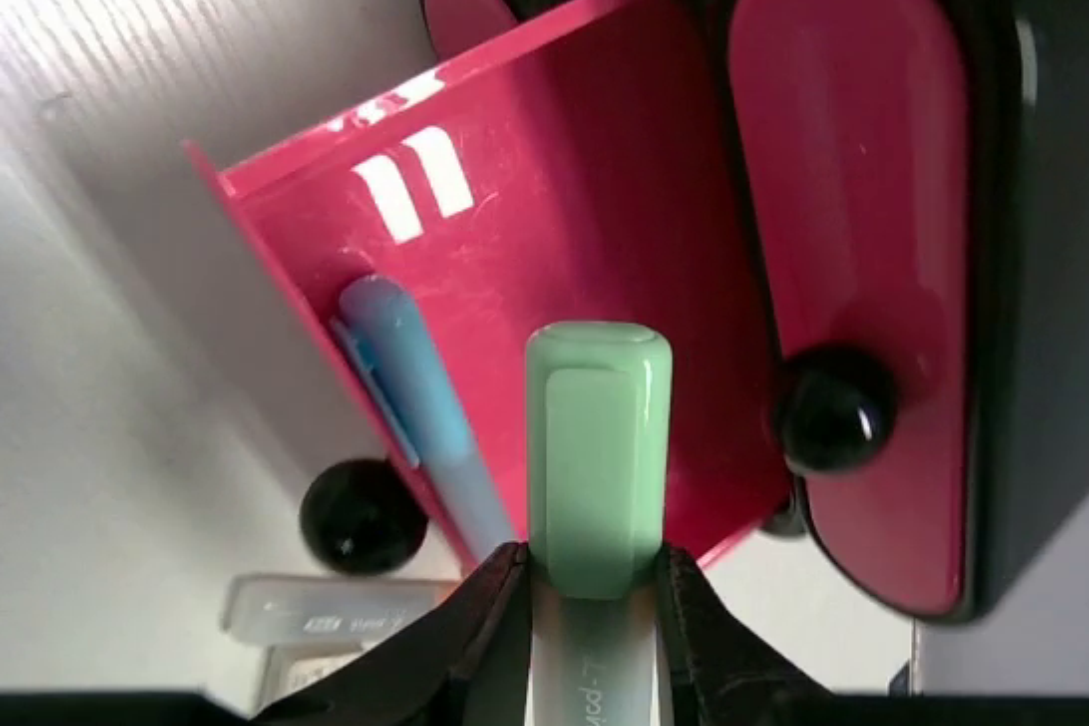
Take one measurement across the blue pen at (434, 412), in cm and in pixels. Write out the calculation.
Real span ≈ 1.6 cm
Edge pixels: (396, 434), (457, 399)
Span in pixels = √((457 - 396)² + (434 - 399)²) = 70 px
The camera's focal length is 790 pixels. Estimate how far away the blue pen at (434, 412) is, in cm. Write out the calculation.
Distance from the camera = focal length × real span / span in pixels = 790 × 1.6 / 70 = 18.1 cm
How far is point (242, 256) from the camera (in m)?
0.227
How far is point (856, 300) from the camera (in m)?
0.166
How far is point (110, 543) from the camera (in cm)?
23.5
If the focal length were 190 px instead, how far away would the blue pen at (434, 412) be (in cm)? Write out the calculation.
Distance from the camera = focal length × real span / span in pixels = 190 × 1.6 / 70 = 4.3 cm
